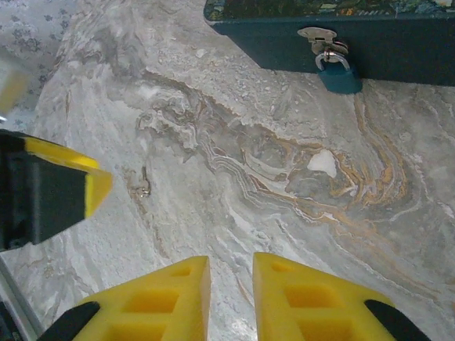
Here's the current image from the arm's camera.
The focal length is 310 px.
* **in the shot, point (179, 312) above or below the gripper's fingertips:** below
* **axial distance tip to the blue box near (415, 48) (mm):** 93
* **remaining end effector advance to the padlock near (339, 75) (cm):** 13.2
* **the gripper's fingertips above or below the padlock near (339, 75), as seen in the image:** below
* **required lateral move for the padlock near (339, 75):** right
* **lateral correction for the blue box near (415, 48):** right
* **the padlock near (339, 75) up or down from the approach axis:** up
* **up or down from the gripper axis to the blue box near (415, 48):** up
